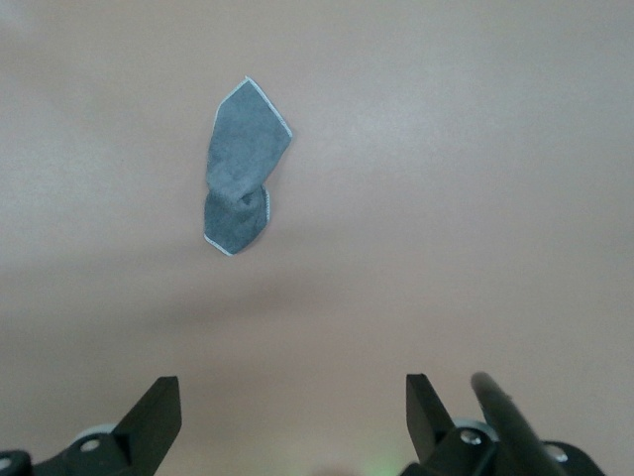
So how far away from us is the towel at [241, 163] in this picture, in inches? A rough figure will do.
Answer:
23
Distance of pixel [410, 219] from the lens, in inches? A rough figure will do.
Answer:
24
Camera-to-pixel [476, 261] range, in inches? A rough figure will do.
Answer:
25
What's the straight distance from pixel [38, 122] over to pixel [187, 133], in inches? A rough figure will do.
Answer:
9
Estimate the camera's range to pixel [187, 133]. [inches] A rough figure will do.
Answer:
23
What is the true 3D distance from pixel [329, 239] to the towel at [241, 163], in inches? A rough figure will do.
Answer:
7
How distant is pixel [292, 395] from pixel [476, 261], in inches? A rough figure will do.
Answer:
15
